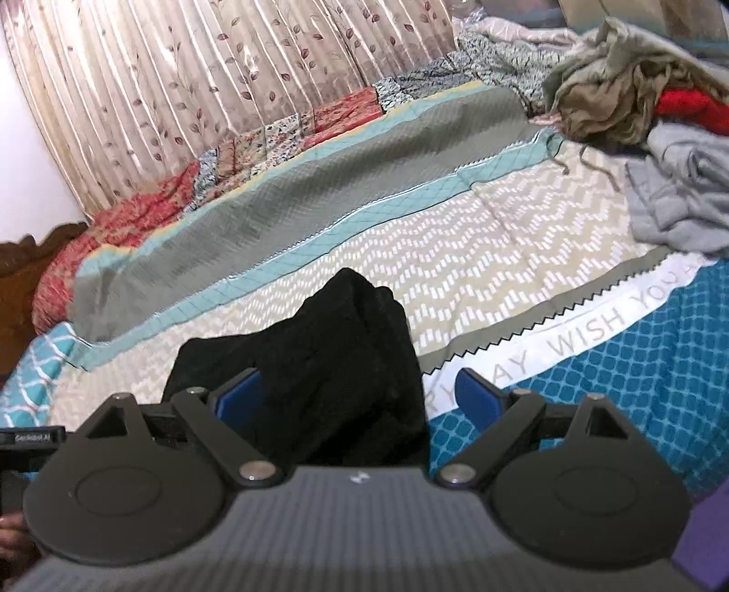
The z-distance from the camera to the black pants located at (332, 364) is 22.4 cm.
The spot at (113, 211) and the spot at (145, 148) are 32.8 cm apart.
The pleated floral curtain located at (205, 82) is at a depth of 106.1 cm.
The scene depth at the spot at (496, 48) is 69.7 cm.
From the viewpoint of this photo, the spot at (548, 238) is 29.2 cm away.
From the look of it, the spot at (426, 162) is 59.5 cm from the camera.
